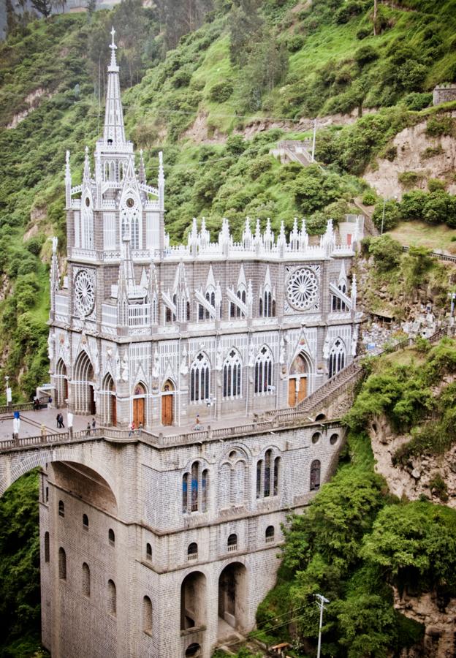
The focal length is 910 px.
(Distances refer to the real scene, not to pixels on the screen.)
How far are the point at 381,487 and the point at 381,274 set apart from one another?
18455 millimetres

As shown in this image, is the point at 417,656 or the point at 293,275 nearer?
the point at 417,656

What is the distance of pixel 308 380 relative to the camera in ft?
221

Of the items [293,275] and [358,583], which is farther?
[293,275]

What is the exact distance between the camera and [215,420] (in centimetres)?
6256

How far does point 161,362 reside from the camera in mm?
59500

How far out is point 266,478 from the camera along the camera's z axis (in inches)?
2386

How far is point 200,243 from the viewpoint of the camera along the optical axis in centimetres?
6338

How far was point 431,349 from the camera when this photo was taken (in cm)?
5928

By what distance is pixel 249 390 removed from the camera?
64.1 m

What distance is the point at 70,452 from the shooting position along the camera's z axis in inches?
2181

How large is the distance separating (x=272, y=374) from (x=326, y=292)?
7.32 m

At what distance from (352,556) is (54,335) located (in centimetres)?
2541

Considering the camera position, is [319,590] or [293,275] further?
[293,275]

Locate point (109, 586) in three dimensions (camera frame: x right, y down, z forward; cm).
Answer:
(-772, 1685, 5928)

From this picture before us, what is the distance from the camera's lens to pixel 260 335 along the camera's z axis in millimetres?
64188

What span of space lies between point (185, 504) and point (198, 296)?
14.1 metres

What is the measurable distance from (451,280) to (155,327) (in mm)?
21973

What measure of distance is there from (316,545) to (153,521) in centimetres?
1051

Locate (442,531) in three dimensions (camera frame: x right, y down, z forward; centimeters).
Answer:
(1231, 1164, 5203)

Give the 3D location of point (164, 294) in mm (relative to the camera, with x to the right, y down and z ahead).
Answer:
(-4187, -2299, 60031)
